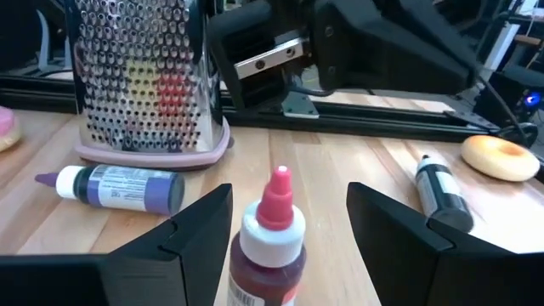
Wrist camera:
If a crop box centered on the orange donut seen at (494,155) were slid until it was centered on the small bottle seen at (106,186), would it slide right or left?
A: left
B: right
A
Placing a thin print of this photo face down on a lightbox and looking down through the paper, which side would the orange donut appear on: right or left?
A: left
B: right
A
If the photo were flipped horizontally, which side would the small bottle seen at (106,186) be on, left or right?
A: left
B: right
B
